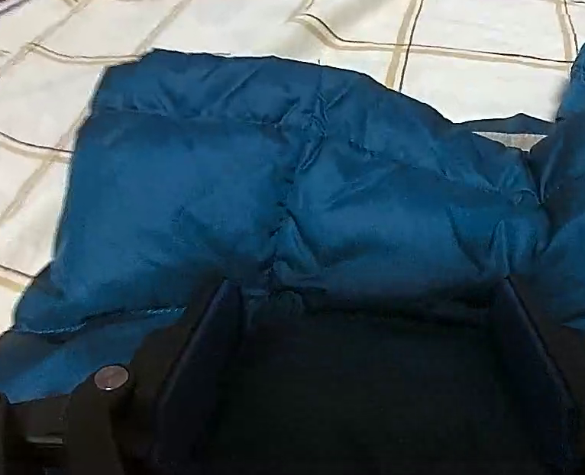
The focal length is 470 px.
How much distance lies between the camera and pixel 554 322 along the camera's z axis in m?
0.09

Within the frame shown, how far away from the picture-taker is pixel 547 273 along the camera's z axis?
117mm

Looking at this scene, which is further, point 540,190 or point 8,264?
point 8,264

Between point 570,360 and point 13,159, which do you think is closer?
point 570,360

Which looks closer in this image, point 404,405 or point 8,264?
point 404,405

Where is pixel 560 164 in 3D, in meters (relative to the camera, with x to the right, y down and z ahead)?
(0.084, -0.021, 0.129)

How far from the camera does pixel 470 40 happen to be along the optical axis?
258 mm

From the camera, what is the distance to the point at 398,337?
12.0 centimetres

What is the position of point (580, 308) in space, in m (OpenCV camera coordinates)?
(0.077, 0.022, 0.110)

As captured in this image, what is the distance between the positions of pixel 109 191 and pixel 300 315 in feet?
0.23

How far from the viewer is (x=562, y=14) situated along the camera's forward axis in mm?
261

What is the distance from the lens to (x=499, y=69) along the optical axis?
0.24m

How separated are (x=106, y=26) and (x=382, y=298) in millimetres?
332

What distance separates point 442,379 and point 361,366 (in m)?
0.02

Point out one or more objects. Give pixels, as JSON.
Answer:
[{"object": "big puffy blue jacket", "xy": [337, 185]}]

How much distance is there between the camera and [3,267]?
20.3 centimetres

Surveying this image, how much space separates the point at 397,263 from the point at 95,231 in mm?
90

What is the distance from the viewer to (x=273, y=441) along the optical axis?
3.77 inches
